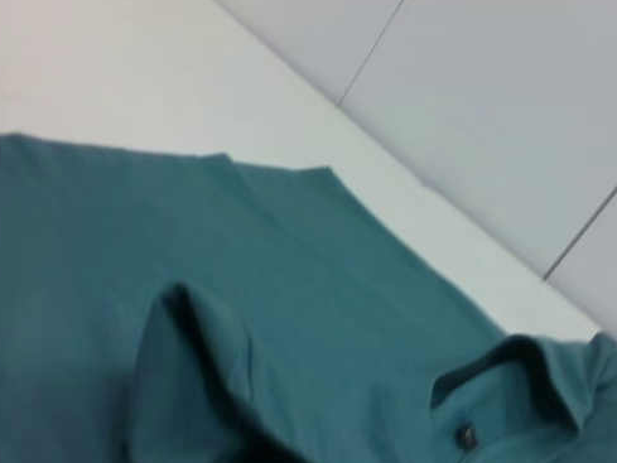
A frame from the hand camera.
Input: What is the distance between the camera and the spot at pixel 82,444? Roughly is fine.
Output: 29 cm.
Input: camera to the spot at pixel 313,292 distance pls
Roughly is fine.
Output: 51 cm.
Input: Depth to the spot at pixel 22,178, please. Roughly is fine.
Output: 43 cm.
